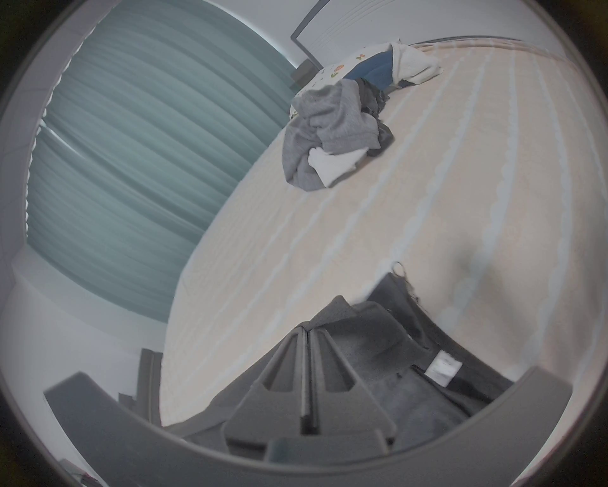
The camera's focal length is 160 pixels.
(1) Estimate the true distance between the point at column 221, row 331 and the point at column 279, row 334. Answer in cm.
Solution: approx 21.0 cm
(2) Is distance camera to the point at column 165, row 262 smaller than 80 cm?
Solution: no
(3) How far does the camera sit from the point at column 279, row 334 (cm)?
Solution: Roughly 21.3 cm from the viewpoint.
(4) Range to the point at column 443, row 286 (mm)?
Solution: 114 mm, roughly.
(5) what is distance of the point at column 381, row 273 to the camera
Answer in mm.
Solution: About 160 mm.
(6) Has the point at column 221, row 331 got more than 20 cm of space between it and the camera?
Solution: yes
